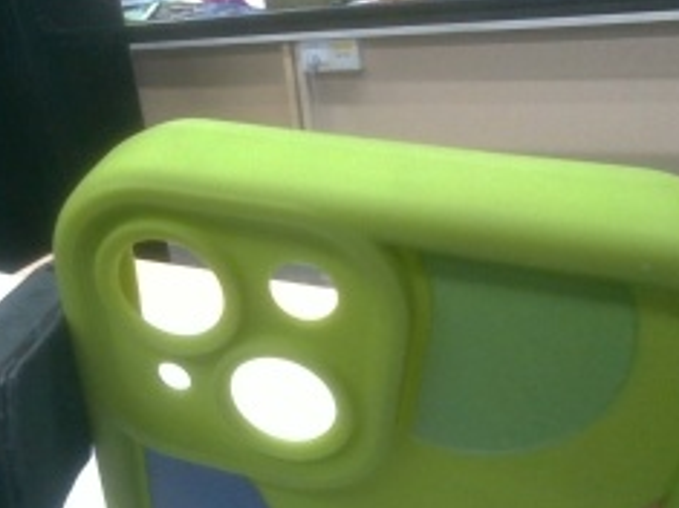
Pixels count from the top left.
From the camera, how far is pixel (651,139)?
149.0 cm
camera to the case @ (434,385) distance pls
7.3 cm
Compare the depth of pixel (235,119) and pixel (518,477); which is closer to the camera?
pixel (518,477)
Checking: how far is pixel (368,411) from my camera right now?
7.4 cm
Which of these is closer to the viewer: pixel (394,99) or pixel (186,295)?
pixel (186,295)
